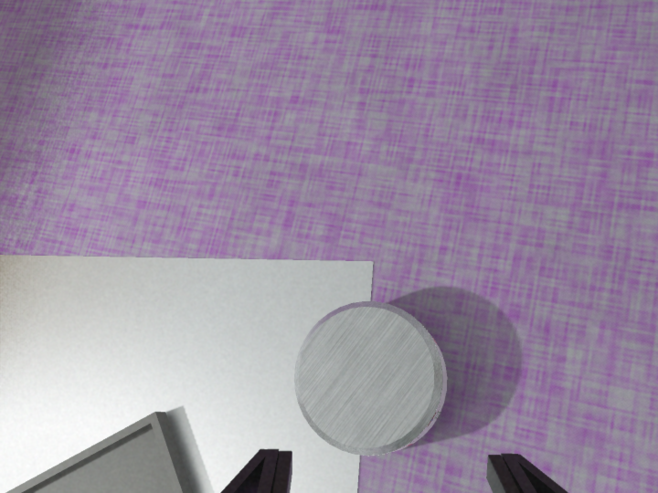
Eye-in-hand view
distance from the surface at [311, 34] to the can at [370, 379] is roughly 0.261 m
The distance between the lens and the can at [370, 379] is 0.337 m.
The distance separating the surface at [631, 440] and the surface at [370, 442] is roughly 0.139 m.
